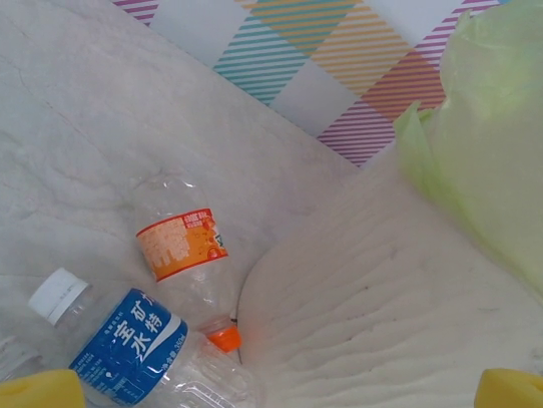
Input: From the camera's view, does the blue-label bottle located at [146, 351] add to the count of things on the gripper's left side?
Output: Yes.
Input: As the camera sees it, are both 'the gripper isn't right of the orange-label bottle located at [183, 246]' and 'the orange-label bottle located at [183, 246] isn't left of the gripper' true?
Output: No.
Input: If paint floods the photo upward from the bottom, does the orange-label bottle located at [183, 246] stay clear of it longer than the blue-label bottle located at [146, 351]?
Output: Yes.
